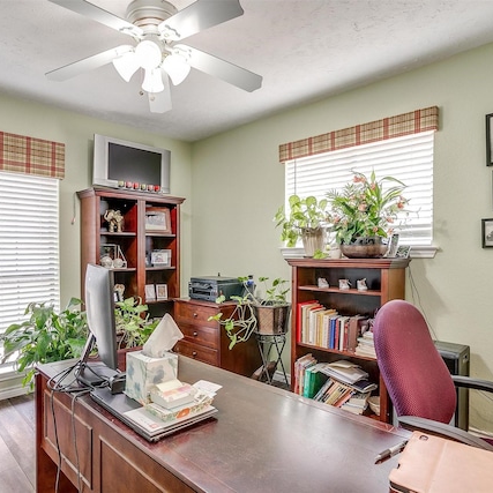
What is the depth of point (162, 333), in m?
1.291
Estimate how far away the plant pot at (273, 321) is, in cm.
316.2
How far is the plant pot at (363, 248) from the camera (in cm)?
258.6
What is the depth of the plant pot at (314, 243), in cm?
296.7
